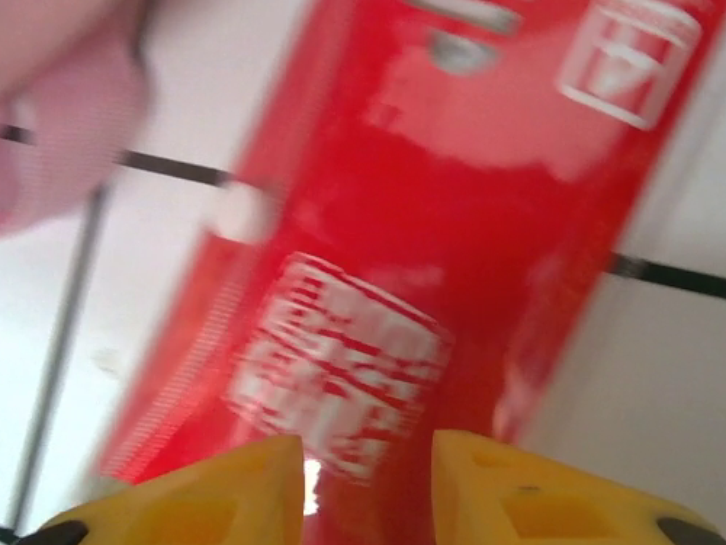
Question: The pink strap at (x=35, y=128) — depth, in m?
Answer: About 0.128 meters.

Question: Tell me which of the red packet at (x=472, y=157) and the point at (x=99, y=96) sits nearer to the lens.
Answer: The red packet at (x=472, y=157).

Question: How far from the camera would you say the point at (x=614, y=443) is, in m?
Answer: About 0.106 meters.

